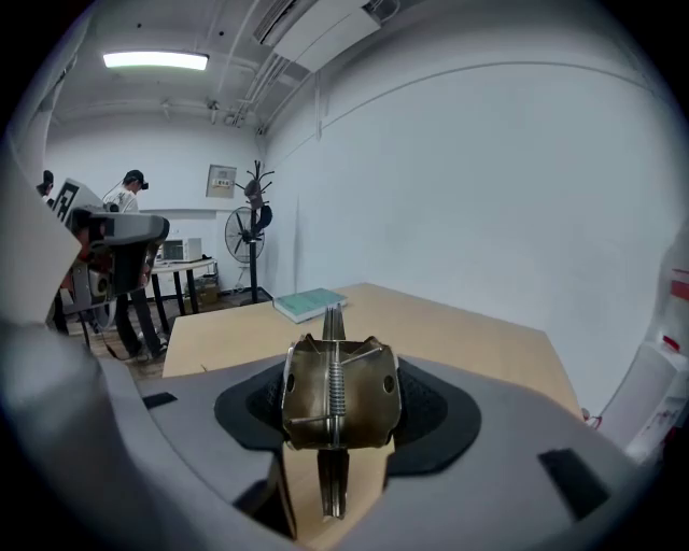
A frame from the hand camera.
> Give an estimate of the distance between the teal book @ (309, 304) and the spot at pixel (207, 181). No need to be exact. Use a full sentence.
The straight-line distance between the teal book @ (309, 304) and the spot at pixel (207, 181) is 321 centimeters.
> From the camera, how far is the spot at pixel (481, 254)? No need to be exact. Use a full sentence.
The distance from the camera to the spot at pixel (481, 254) is 61 centimeters.
